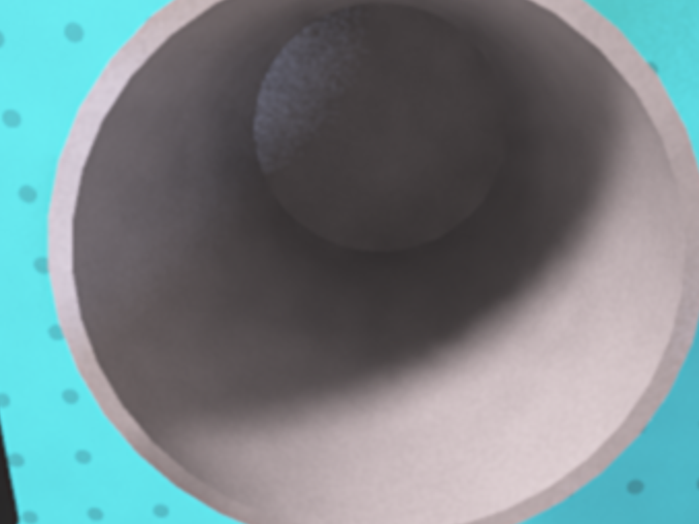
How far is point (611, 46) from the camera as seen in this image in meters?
0.111

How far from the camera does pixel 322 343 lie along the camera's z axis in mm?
176

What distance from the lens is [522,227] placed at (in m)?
0.182

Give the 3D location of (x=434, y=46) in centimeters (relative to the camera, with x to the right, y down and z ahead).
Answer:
(1.7, -4.4, 19.4)

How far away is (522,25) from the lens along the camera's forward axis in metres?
0.134

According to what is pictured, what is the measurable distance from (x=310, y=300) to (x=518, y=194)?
0.046m

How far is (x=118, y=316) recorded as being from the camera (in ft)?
0.445

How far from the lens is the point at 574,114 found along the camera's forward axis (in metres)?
0.149

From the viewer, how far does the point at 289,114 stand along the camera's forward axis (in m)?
0.200

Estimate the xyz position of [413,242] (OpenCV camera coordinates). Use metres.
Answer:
(0.014, -0.004, 0.209)

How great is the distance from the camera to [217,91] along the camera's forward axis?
0.165 metres
